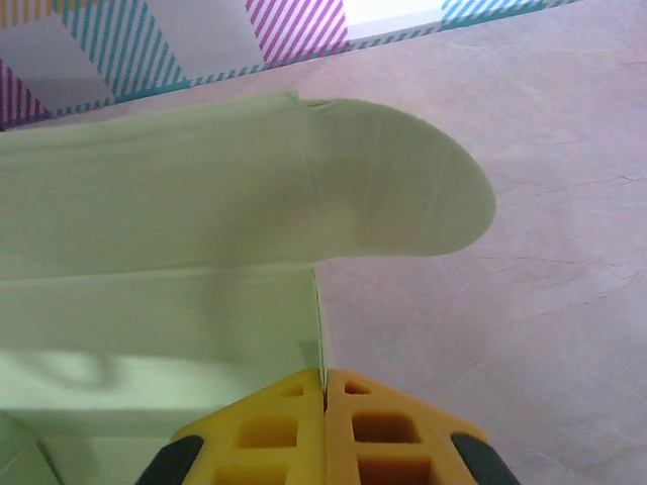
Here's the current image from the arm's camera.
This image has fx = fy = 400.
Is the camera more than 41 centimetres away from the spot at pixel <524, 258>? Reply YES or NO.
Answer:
NO
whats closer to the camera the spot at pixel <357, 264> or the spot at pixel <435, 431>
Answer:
the spot at pixel <435, 431>
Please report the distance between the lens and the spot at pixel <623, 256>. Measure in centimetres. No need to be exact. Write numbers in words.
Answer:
twenty centimetres
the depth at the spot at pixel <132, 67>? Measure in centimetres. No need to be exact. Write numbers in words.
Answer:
forty-one centimetres
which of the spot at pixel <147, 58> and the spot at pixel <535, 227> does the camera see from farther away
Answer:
the spot at pixel <147, 58>
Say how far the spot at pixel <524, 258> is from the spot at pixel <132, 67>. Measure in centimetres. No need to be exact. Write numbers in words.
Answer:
forty-one centimetres
